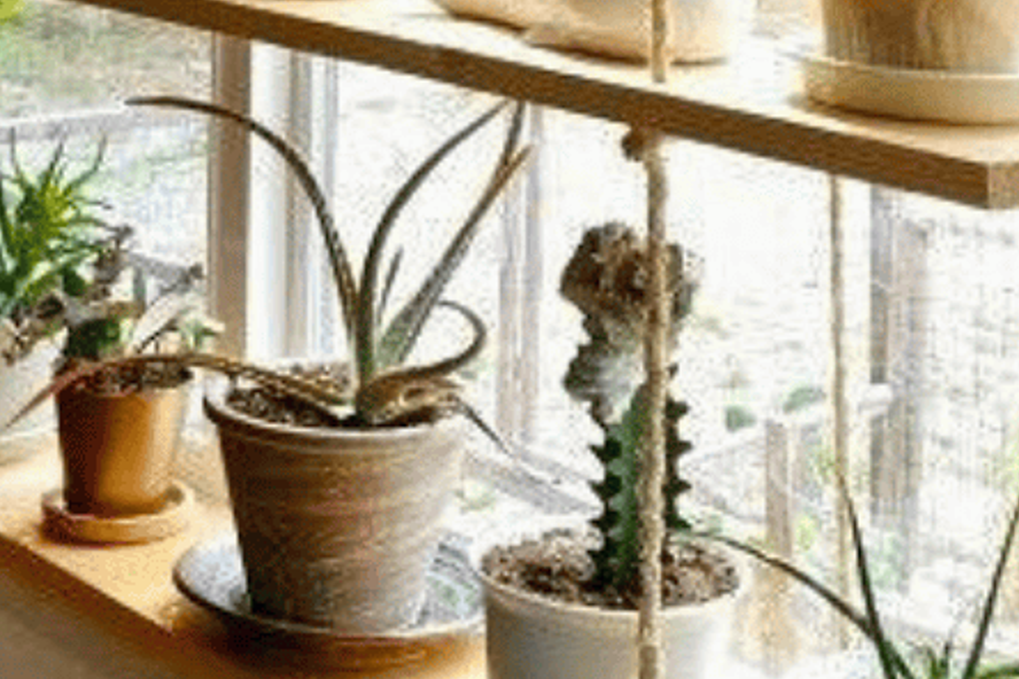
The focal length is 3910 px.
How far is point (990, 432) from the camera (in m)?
1.84
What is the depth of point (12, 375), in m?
2.32
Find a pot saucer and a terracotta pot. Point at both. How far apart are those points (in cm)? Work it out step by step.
Pot saucer: pixel (333, 648), depth ≈ 197.6 cm
Terracotta pot: pixel (338, 514), depth ≈ 197.3 cm
Gap in the image plane ≈ 6.8 cm
Depth gap = 197.6 - 197.3 = 0.3 cm
Total distance = sqrt(gap in the image plane^2 + depth gap^2) = sqrt(6.8^2 + 0.3^2) = 6.8 cm
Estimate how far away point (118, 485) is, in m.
2.18
